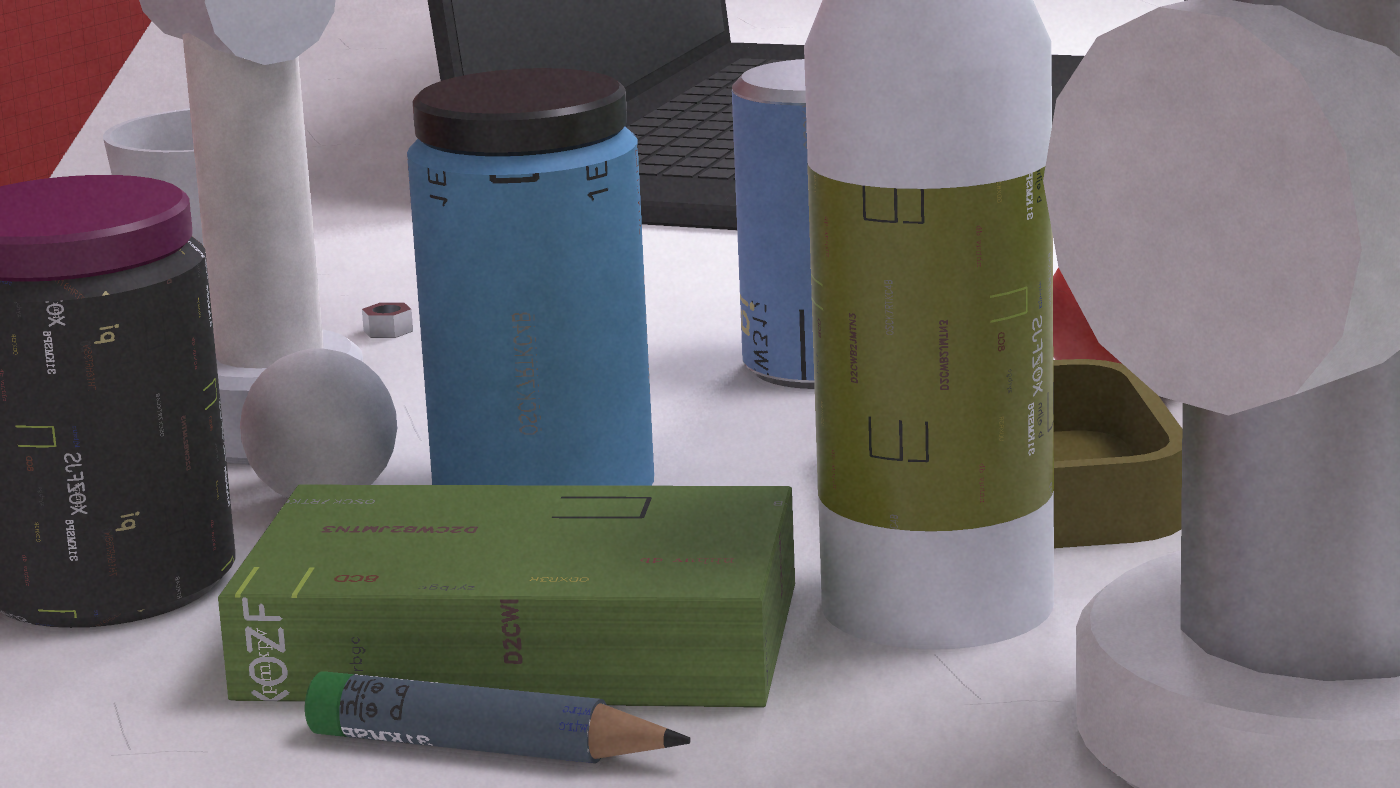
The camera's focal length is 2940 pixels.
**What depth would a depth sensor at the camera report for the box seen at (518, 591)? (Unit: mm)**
The estimated depth of the box seen at (518, 591) from the camera is 895mm.

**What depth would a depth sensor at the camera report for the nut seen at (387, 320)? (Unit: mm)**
The estimated depth of the nut seen at (387, 320) from the camera is 1266mm.

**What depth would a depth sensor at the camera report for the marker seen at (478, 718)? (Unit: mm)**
The estimated depth of the marker seen at (478, 718) from the camera is 862mm.

